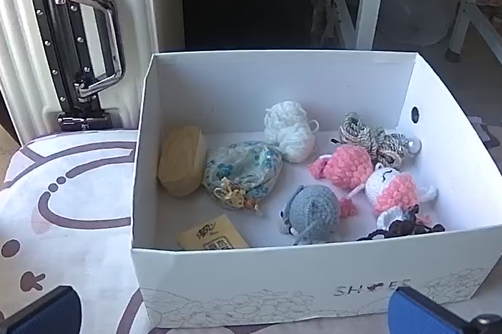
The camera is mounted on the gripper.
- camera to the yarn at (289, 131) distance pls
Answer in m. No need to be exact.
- 0.51 m
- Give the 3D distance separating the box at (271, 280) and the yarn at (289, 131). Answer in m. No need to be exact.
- 0.22 m
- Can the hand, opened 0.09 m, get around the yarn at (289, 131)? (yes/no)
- yes
